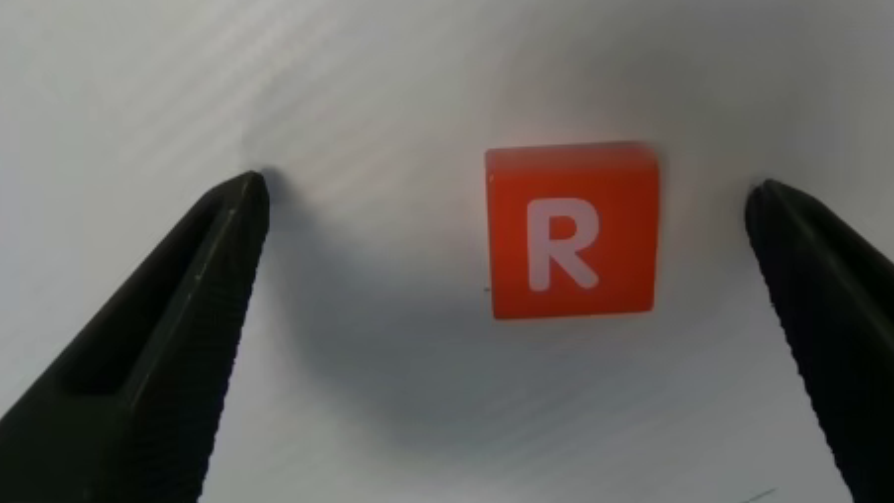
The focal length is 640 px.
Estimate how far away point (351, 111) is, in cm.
11.8
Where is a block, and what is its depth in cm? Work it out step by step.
Position in the image: (571, 193)
Edge pixels: (490, 234), (658, 226)
Size in the image = √((658 - 490)² + (234 - 226)²) = 168 px
Actual size ≈ 2.8 cm
Depth = focal length × actual size / size in the image = 640 × 2.8 / 168 = 10.7 cm
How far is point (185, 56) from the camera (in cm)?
11.5
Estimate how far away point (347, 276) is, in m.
0.130
